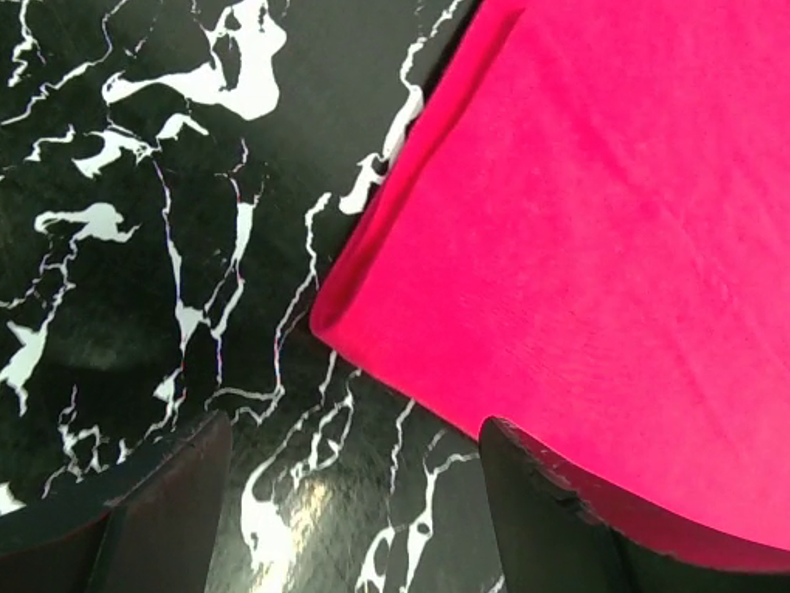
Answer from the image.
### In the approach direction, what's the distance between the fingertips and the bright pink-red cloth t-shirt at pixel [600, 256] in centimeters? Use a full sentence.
Only counting the approach direction, the bright pink-red cloth t-shirt is forward of the fingertip plane by 12.0 cm.

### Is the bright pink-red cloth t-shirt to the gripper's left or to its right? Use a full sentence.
The bright pink-red cloth t-shirt is positioned to the gripper's right.

